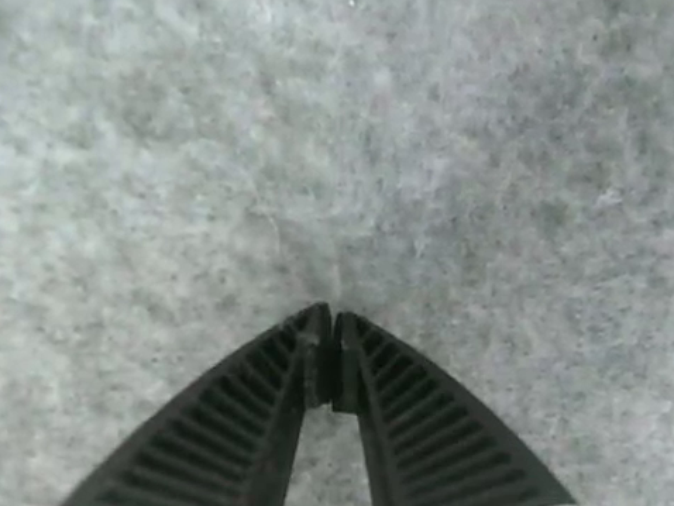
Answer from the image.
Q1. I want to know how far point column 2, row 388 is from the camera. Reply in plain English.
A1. 121 mm, roughly.

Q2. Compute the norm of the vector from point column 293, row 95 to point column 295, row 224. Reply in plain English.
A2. That's roughly 24 mm.

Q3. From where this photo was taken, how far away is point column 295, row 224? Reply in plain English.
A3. Point column 295, row 224 sits about 119 mm away.

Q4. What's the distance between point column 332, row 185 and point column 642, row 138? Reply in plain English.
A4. Straight line: 60 mm.

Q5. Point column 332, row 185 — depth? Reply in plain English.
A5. It's roughly 118 mm from the lens.

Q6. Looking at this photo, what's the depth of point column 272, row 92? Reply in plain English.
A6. The camera is 113 mm from point column 272, row 92.

